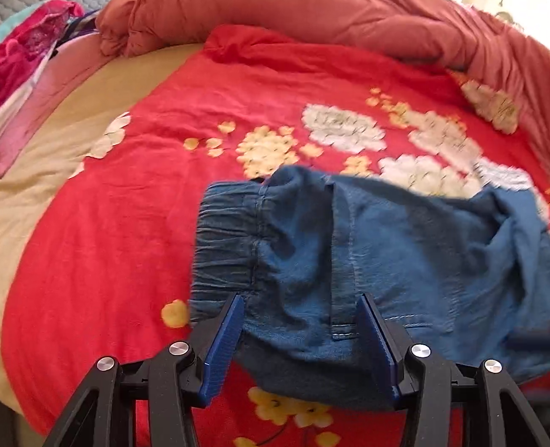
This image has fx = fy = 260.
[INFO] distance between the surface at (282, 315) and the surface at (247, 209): 5.9 cm
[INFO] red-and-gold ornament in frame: nope
